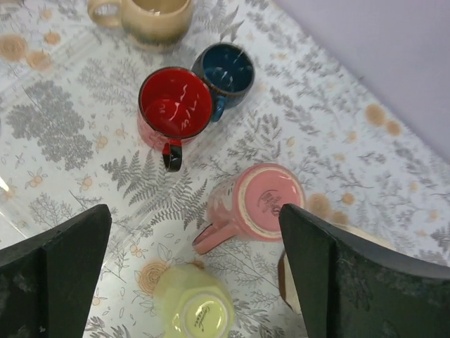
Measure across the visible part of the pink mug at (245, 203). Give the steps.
Real span ≈ 6.9 cm
Edge pixels: (241, 173), (251, 238)
Span in the image = √((251 − 241)² + (238 − 173)²) = 66 px
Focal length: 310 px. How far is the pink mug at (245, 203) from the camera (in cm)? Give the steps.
Distance = focal length × real span ÷ span in the image = 310 × 6.9 ÷ 66 = 32.4 cm
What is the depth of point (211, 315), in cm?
29.5
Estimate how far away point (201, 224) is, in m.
0.42
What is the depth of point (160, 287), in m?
0.36
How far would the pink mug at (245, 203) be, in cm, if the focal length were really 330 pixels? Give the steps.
Distance = focal length × real span ÷ span in the image = 330 × 6.9 ÷ 66 = 34.5 cm
